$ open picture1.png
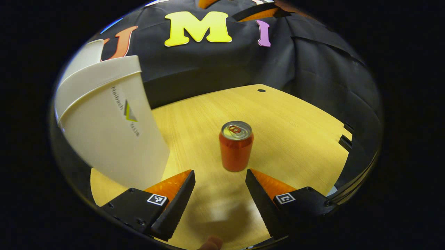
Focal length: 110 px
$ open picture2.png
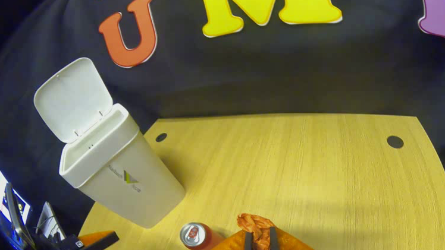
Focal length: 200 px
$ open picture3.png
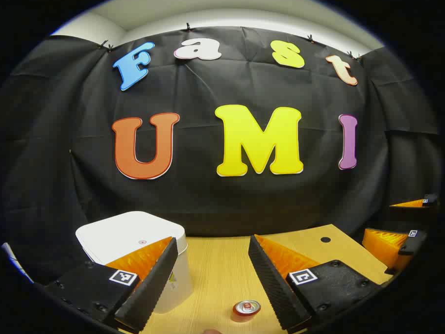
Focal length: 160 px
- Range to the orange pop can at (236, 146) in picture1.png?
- 17.1 cm.
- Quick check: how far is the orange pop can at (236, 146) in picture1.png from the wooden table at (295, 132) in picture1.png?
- 26.8 cm.
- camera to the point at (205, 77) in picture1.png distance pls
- 53.1 cm.
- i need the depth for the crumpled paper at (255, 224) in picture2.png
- 13.1 cm.
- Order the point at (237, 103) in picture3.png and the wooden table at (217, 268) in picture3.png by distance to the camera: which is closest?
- The wooden table at (217, 268) in picture3.png.
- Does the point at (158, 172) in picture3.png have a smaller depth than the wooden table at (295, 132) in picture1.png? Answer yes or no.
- No.
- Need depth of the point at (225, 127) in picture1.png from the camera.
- 18.8 cm.
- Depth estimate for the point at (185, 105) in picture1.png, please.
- 50.8 cm.
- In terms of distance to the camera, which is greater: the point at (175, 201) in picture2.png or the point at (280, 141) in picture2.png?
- The point at (280, 141) in picture2.png.
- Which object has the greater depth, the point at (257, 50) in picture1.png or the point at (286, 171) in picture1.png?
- The point at (257, 50) in picture1.png.
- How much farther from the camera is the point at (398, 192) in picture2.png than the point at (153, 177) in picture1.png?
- 8.4 cm.
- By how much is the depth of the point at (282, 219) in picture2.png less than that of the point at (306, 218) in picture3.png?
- 27.2 cm.
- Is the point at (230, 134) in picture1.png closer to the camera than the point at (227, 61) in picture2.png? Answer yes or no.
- Yes.
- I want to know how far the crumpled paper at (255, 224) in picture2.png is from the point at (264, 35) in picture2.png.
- 48.3 cm.
